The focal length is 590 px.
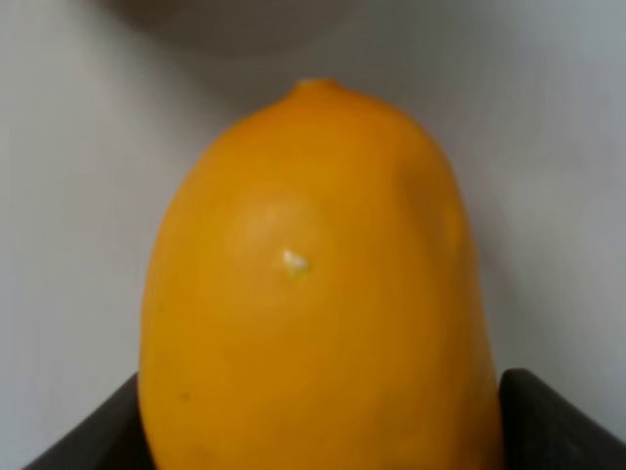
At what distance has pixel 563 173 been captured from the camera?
14.7 centimetres

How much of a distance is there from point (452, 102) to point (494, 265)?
4.4 cm

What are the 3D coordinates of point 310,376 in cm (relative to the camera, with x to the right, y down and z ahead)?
(0.0, 1.7, 7.4)

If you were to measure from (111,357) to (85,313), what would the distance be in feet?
0.049

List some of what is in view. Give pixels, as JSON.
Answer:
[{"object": "fruit", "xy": [313, 284]}]

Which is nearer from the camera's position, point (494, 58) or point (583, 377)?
point (494, 58)

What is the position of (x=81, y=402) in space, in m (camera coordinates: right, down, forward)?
(-0.067, 0.048, 0.174)

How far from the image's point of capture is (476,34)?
0.137 m

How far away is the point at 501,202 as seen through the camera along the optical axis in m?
0.150

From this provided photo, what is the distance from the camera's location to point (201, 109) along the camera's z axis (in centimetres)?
14.5

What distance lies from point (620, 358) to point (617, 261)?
0.029 m

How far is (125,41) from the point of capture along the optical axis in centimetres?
14.1

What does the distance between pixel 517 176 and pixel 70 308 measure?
0.408 ft

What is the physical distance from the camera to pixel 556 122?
0.143 metres

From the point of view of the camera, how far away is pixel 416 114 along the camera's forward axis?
0.472 feet

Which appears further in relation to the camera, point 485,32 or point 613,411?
point 613,411

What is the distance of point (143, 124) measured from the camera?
5.80 inches
